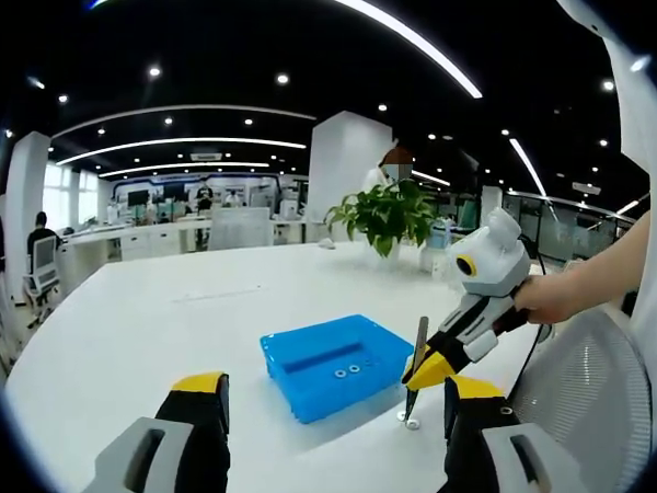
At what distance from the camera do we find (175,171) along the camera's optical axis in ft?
13.92

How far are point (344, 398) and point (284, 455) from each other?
0.09 meters

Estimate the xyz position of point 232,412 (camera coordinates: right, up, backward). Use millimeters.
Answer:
(-112, -185, -196)

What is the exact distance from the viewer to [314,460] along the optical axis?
14.5 cm

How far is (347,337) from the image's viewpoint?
0.34 meters

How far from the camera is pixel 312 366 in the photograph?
293 mm

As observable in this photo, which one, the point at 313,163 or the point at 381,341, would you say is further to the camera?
the point at 313,163

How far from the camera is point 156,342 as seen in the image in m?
0.29

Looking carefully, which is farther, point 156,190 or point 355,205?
point 156,190

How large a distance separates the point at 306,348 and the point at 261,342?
0.07m

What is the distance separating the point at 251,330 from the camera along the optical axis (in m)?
0.39

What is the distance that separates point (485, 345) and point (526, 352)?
28.6 cm

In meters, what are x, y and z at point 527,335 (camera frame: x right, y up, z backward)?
(0.437, -0.186, -0.338)

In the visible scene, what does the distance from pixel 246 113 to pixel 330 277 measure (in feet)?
12.76

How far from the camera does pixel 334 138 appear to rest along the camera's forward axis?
3.21 metres

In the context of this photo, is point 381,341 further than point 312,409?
Yes

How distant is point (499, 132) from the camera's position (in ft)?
8.60
